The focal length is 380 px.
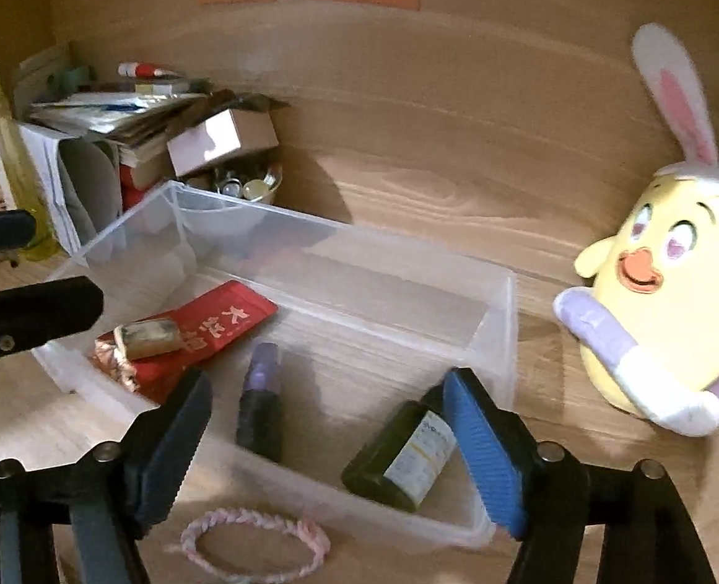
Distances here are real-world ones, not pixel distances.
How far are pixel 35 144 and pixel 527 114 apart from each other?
0.41m

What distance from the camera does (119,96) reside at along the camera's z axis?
0.24 m

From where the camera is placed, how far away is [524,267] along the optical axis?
34.2cm

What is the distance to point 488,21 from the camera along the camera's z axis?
0.724 feet

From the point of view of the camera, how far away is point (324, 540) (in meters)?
0.17

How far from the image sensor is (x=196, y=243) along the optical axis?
293 mm

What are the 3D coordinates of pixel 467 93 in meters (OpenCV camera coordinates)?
(0.088, -0.154, 0.263)

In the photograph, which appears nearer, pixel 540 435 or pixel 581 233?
pixel 540 435

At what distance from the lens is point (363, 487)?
0.16 metres

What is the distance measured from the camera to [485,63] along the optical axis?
243 millimetres

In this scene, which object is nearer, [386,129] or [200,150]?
[200,150]

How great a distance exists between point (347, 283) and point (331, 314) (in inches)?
1.20

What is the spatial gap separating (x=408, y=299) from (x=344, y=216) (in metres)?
0.14

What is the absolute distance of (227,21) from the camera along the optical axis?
0.27 meters

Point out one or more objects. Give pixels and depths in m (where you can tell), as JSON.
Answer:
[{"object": "yellow bunny-eared plush", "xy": [686, 276]}, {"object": "green spray bottle", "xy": [401, 456], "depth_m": 0.165}, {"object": "clear plastic bin", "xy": [494, 326]}, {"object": "red packet", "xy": [222, 322], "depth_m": 0.254}, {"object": "purple spray bottle", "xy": [262, 400], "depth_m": 0.195}, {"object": "small pale block", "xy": [147, 338], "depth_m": 0.201}]

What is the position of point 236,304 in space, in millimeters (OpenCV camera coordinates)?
(-90, 9, 271)

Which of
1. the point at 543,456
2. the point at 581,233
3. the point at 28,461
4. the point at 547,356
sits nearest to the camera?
the point at 543,456

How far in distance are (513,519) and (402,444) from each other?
10.7cm
